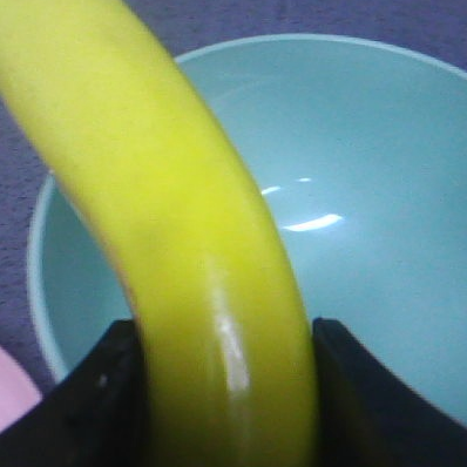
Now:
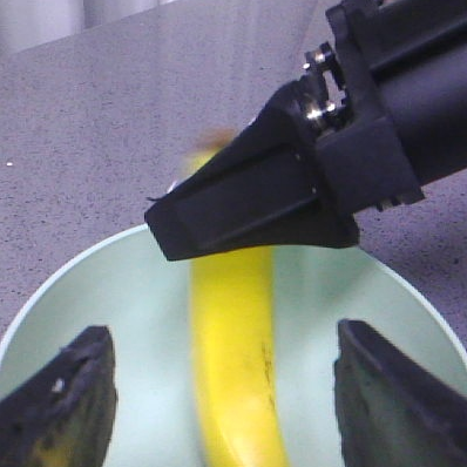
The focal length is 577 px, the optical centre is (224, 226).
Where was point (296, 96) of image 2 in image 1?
moved
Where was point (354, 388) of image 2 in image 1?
on the gripper
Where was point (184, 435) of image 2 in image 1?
hidden
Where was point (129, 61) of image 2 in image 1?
out of view
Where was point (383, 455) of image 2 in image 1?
on the gripper
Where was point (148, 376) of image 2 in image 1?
hidden
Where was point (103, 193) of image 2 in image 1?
hidden
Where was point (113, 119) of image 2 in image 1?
out of view
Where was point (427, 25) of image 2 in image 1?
moved
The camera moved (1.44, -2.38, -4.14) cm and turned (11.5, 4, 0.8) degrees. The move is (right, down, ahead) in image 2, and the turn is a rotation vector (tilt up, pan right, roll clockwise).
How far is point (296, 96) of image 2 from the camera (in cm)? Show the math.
In image 1: it moved, so can't triangulate
Estimated depth ~ 17.7 cm
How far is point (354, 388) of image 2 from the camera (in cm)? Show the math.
In image 1: it moves with the camera, so can't triangulate
Estimated depth ~ 10.2 cm
